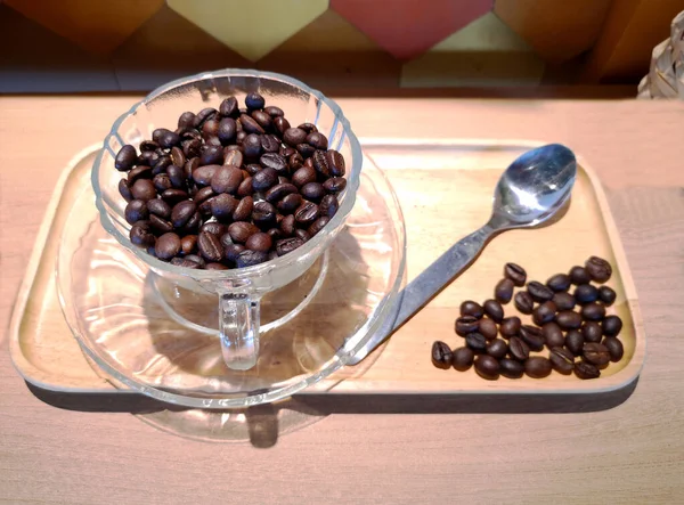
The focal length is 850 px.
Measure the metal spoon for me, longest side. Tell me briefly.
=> close to 12.8 centimetres
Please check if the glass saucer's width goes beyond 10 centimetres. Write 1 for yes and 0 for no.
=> 1
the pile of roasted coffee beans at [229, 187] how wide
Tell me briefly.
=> 7.8 centimetres, roughly.
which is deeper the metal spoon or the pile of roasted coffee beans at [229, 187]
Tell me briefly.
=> The metal spoon is further away.
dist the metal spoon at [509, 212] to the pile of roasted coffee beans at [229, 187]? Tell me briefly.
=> Roughly 12.2 centimetres.
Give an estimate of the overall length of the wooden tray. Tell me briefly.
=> I'd say 24.7 centimetres.
